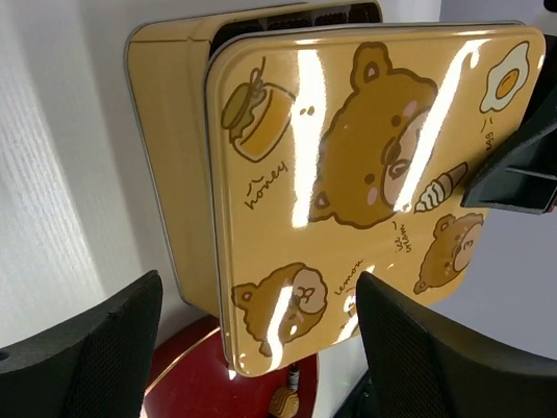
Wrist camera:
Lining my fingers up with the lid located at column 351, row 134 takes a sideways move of 40 millimetres to the right.
